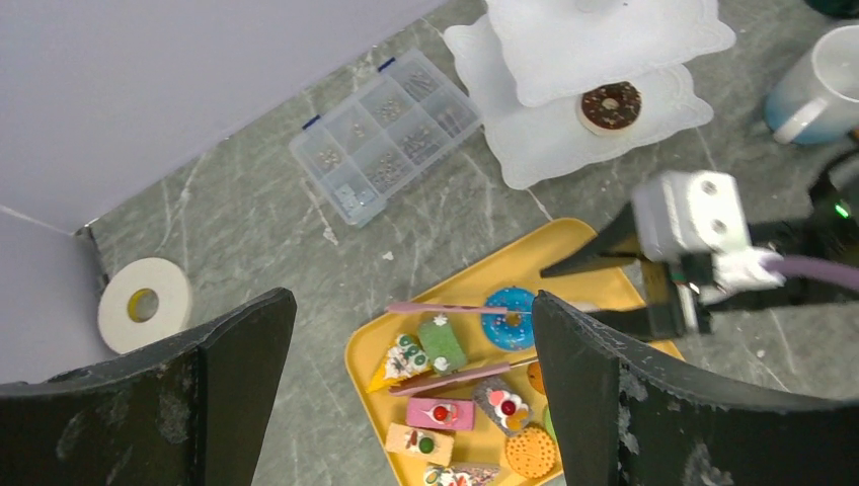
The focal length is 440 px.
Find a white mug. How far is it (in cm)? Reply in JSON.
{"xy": [812, 100], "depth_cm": 41.7}
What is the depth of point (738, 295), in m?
0.265
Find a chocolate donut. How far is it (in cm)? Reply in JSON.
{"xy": [610, 106], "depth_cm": 50.5}
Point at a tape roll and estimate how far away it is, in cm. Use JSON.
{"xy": [150, 277], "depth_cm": 54.2}
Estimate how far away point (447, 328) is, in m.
0.436
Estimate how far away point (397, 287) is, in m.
0.504
